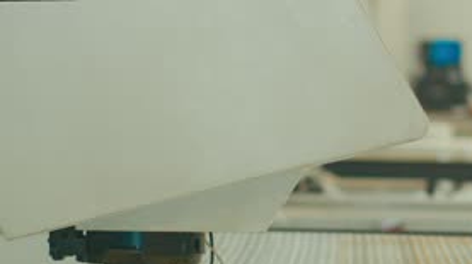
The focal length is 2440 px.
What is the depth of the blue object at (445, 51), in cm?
1265.4
